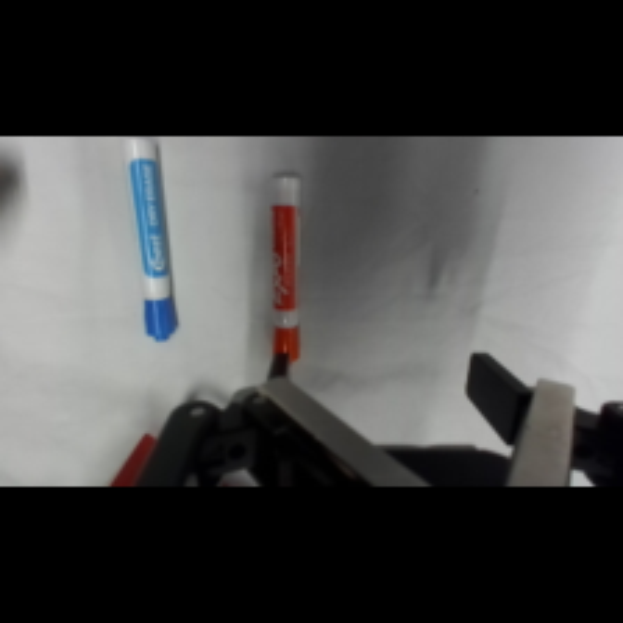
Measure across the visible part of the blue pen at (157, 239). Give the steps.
Real size ≈ 1.6 cm
Opposite edges: (141, 241), (168, 238)
Size in the image = √((168 − 141)² + (241 − 238)²) = 27 px
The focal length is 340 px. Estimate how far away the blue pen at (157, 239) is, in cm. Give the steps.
Depth = focal length × real size ÷ size in the image = 340 × 1.6 ÷ 27 = 20.1 cm
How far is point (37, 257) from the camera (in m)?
0.217
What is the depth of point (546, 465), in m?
0.075
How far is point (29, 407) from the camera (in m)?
0.242
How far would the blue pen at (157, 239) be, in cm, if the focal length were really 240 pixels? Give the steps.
Depth = focal length × real size ÷ size in the image = 240 × 1.6 ÷ 27 = 14.2 cm
